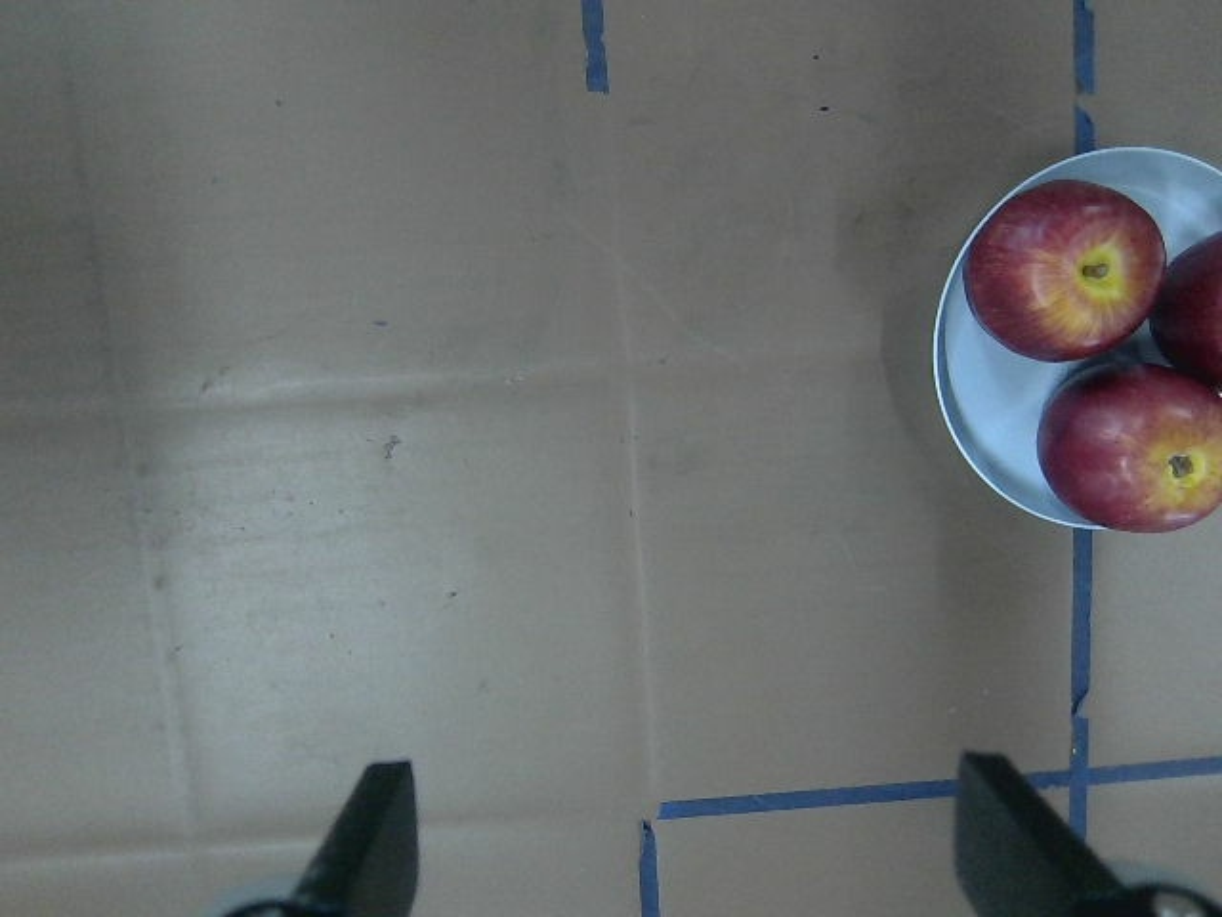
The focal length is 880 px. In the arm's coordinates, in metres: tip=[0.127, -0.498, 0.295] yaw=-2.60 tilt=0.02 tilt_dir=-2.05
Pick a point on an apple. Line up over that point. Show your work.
Apple: at (1062, 272)
Going straight down, the gripper lands at: (633, 523)
Offset right in the picture ≈ 0.181 m
Offset up in the picture ≈ 0.116 m
Picture right, in the arm's axes = (cos(yaw), sin(yaw)) = (cos(-2.60), sin(-2.60)) = (-0.857, -0.516)
Picture up, in the arm's axes = (-sin(yaw), cos(yaw)) = (0.516, -0.857)
Move = offset right · picture right + offset up · picture up = 0.181 · (-0.857, -0.516) + 0.116 · (0.516, -0.857) = (-0.095, -0.193) m
Target = tip + move = (0.127, -0.498) + (-0.095, -0.193) = (0.032, -0.691) m
Length of the move = √((-0.095)² + (-0.193)²) = 0.215 m
Lined up already (within 0.02 m)? 0.215 ≥ 0.02, so no
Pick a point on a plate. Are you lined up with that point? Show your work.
Plate: at (995, 390)
Going straight down, the gripper lands at: (633, 523)
Offset right in the picture ≈ 0.183 m
Offset up in the picture ≈ 0.065 m
Picture right, in the arm's axes = (cos(yaw), sin(yaw)) = (cos(-2.60), sin(-2.60)) = (-0.857, -0.516)
Picture up, in the arm's axes = (-sin(yaw), cos(yaw)) = (0.516, -0.857)
Move = offset right · picture right + offset up · picture up = 0.183 · (-0.857, -0.516) + 0.065 · (0.516, -0.857) = (-0.123, -0.150) m
Target = tip + move = (0.127, -0.498) + (-0.123, -0.150) = (0.004, -0.648) m
Length of the move = √((-0.123)² + (-0.150)²) = 0.194 m
Lined up (within 0.02 m)? 0.194 ≥ 0.02, so no
